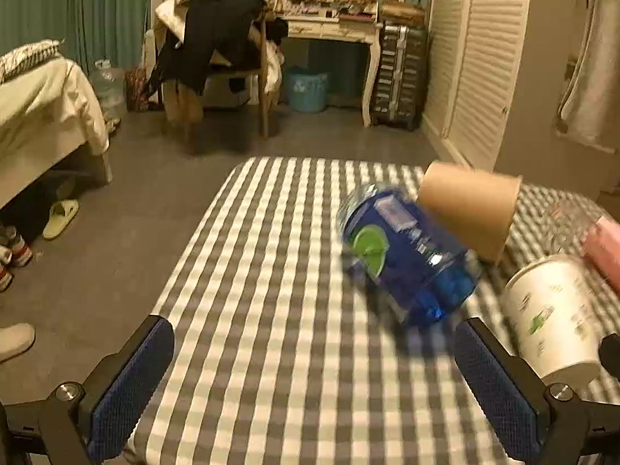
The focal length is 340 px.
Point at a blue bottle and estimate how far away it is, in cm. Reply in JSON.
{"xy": [416, 262], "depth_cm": 20.7}
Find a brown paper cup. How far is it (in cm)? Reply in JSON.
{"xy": [472, 204], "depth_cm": 26.4}
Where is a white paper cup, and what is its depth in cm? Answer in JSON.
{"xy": [546, 304], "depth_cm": 18.0}
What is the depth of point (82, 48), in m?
2.457
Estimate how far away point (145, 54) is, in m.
2.220
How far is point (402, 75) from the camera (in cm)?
202.0
